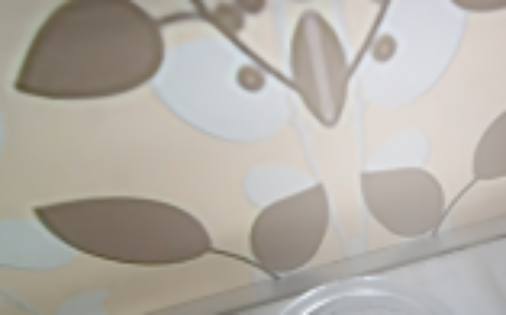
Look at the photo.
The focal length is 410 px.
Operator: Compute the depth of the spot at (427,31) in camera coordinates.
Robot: 26 centimetres.
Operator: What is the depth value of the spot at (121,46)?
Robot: 27 centimetres.
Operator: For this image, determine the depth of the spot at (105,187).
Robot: 32 centimetres.
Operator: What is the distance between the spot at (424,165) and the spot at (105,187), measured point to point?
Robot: 24 centimetres.
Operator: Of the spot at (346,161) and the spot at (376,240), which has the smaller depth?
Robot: The spot at (346,161).
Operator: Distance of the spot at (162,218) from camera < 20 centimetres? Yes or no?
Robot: No.
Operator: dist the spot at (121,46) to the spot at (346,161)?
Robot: 16 centimetres.
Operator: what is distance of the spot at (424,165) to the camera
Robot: 32 centimetres.
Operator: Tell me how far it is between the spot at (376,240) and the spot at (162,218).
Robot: 18 centimetres.
